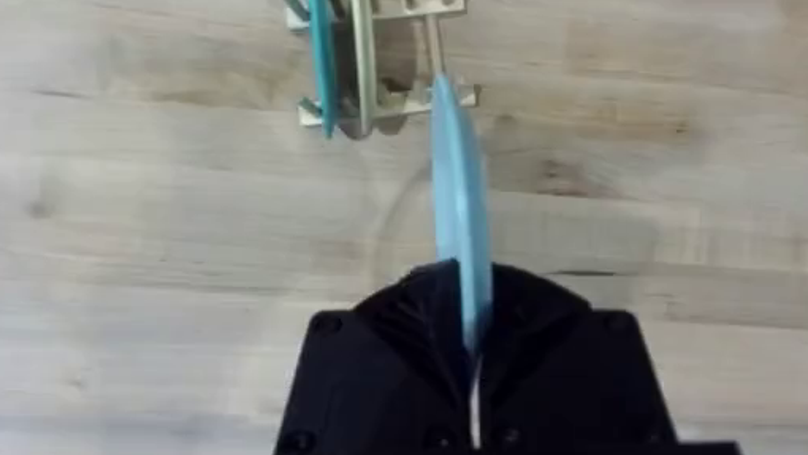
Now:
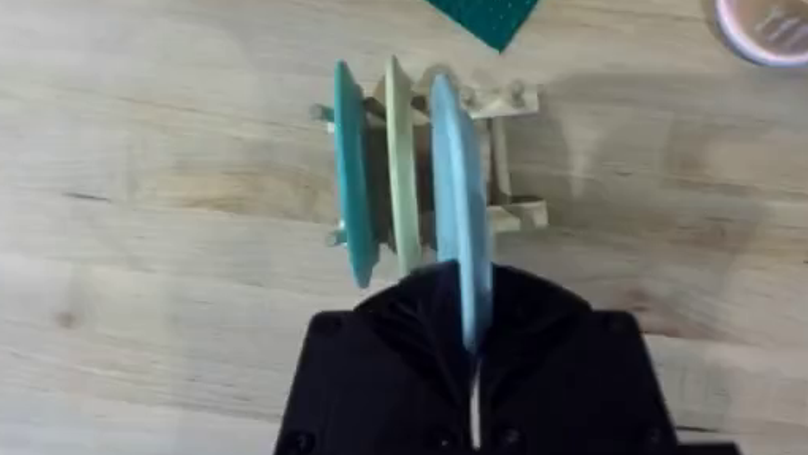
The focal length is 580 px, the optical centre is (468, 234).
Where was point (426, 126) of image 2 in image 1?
[370, 24]
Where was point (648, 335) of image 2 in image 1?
[560, 196]
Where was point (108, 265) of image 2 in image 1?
[81, 157]
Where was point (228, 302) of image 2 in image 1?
[197, 185]
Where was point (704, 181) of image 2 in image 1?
[596, 68]
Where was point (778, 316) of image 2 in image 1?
[659, 175]
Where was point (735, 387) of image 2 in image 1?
[630, 236]
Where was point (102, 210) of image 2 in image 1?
[74, 106]
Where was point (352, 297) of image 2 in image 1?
[310, 176]
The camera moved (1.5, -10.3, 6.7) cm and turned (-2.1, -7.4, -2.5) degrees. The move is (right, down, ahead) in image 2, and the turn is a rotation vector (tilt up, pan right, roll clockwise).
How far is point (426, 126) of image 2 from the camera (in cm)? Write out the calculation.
Match in image 1: (370, 24)
Lens distortion: small
Without the rotation = (370, 24) rotated by (2.1, 7.4, 2.5) degrees = (455, 0)
Parallax in y = 0 - 126 = -126 px
Pixels from centre = 0 - 234 = -234 px
Depth = (focal length * move down - pixels from centre * move ahead) / parallax = (580 * (-10.3) - (-234) * 6.7) / (-126) = (-5974 - (-1567.8)) / (-126) = -4406.2 / (-126) = 35.0 cm
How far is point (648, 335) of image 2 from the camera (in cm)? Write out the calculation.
Match in image 1: (560, 196)
Lens distortion: small
Without the rotation = (560, 196) rotated by (2.1, 7.4, 2.5) degrees = (641, 179)
Parallax in y = 179 - 335 = -156 px
Pixels from centre = 179 - 234 = -55 px
Depth = (focal length * move down - pixels from centre * move ahead) / parallax = (580 * (-10.3) - (-55) * 6.7) / (-156) = (-5974 - (-368.5)) / (-156) = -5605.5 / (-156) = 35.9 cm
